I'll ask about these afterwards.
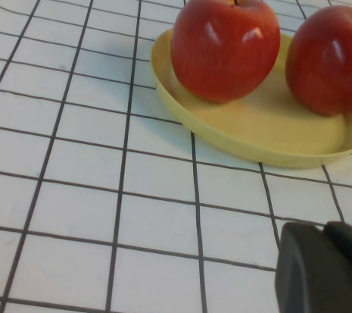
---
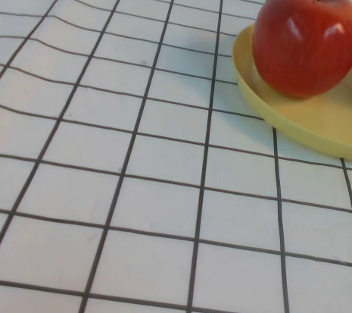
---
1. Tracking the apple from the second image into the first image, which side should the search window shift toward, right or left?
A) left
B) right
A)
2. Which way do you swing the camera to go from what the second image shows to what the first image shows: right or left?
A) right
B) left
A)
